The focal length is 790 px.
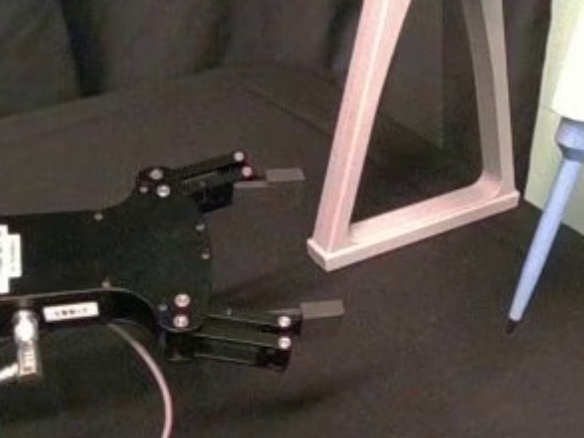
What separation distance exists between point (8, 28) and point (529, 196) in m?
0.605

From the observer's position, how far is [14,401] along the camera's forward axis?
0.415m

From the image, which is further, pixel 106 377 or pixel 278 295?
pixel 278 295

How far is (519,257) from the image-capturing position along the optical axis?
517 millimetres

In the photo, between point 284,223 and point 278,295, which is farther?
point 284,223

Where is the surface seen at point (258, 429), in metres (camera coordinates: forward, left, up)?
(0.394, 0.017, -0.107)

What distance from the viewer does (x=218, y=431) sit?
1.292 feet

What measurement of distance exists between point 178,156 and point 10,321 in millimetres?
351

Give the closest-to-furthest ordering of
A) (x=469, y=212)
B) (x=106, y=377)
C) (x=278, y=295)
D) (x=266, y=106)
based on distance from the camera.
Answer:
(x=106, y=377) → (x=278, y=295) → (x=469, y=212) → (x=266, y=106)

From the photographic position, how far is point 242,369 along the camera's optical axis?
1.420 ft

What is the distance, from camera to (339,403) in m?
0.408

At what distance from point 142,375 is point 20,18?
39.2 cm

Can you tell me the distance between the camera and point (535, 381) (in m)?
0.417

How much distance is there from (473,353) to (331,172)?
143mm

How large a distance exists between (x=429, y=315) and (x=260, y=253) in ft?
0.410

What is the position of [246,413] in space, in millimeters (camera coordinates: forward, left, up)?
(404, 24, -101)

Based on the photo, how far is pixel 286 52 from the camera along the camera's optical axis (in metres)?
0.826

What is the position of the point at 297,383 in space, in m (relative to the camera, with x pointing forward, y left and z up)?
(0.422, -0.004, -0.090)

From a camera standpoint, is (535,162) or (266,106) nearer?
(266,106)

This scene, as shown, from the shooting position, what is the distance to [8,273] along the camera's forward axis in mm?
316

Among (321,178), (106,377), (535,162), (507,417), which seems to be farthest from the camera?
(535,162)

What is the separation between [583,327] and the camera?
0.453 meters

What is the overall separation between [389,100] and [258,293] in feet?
1.445
